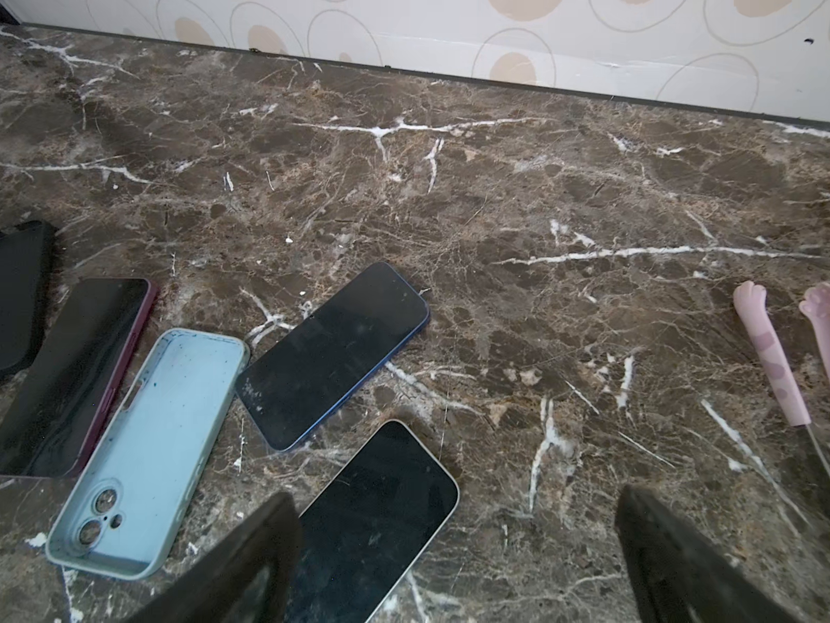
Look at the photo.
From the camera's view, does the phone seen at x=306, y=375 sit to the right or to the left of the case seen at x=112, y=535?
=> right
Toward the case seen at x=112, y=535 in the image: is the phone moved up or down?
=> down
